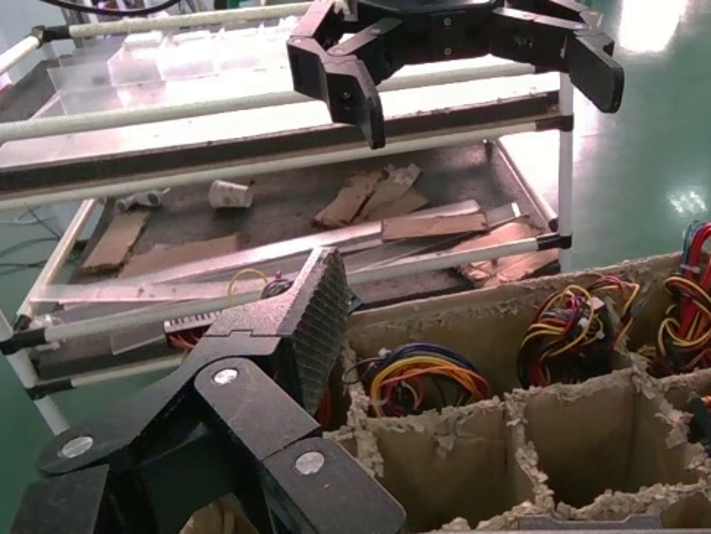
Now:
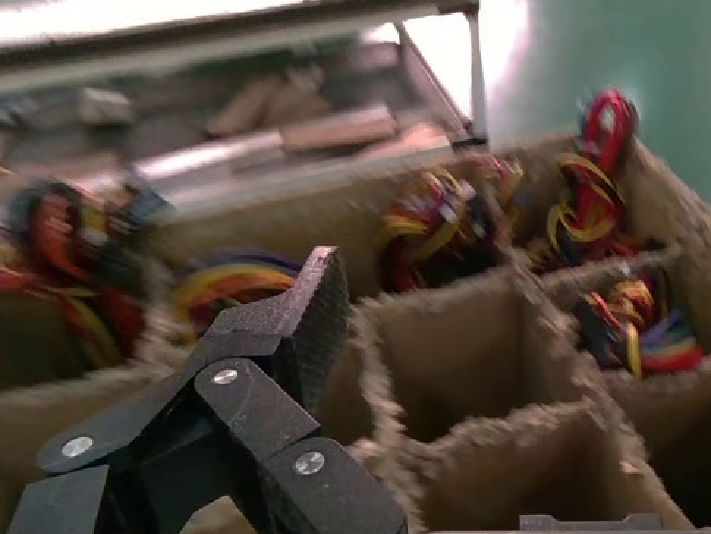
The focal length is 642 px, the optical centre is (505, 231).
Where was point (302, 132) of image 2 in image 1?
[400, 225]
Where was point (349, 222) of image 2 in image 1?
[496, 323]
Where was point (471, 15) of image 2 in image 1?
[565, 130]
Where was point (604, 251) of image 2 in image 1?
[709, 361]
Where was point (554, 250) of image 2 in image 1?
[661, 352]
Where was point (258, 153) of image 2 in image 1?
[361, 241]
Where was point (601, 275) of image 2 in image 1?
[707, 378]
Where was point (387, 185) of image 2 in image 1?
[527, 294]
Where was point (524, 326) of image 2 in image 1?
[638, 419]
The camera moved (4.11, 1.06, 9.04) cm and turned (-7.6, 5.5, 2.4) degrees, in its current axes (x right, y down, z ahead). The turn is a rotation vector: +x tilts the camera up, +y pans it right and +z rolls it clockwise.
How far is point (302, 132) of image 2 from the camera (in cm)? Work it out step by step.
Same point in image 1: (400, 225)
Lens distortion: small
Corrected for the turn = (400, 225) rotated by (7.6, -5.5, -2.4) degrees = (332, 144)
Parallax in x = 332 - 302 = 30 px
Pixels from centre = 332 - 505 = -173 px
Depth = (focal length × move right - pixels from centre × move ahead) / parallax = (642 × 4.11 - (-173) × 9.04) / 30 = (2638.62 - (-1563.92)) / 30 = 4202.54 / 30 = 140.1 cm
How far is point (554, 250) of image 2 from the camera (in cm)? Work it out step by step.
Same point in image 1: (661, 352)
Lens distortion: small
Corrected for the turn = (661, 352) rotated by (7.6, -5.5, -2.4) degrees = (598, 259)
Parallax in x = 598 - 554 = 44 px
Pixels from centre = 598 - 505 = 93 px
Depth = (focal length × move right - pixels from centre × move ahead) / parallax = (642 × 4.11 - 93 × 9.04) / 44 = (2638.62 - 840.72) / 44 = 1797.9 / 44 = 40.9 cm
